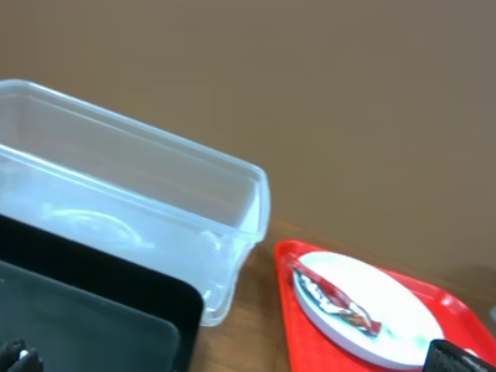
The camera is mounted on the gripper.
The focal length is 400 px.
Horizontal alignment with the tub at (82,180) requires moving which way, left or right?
left
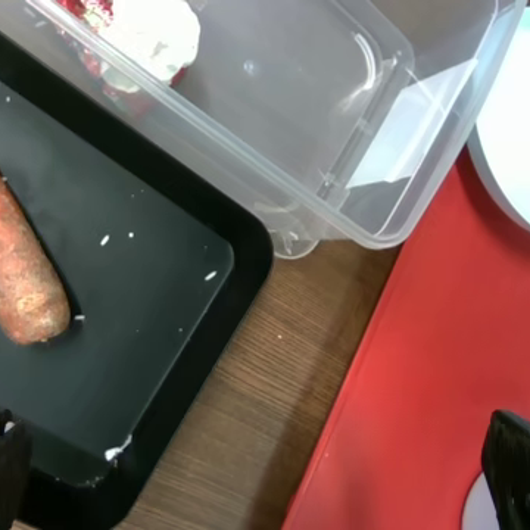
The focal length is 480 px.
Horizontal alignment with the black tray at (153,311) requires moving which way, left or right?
left
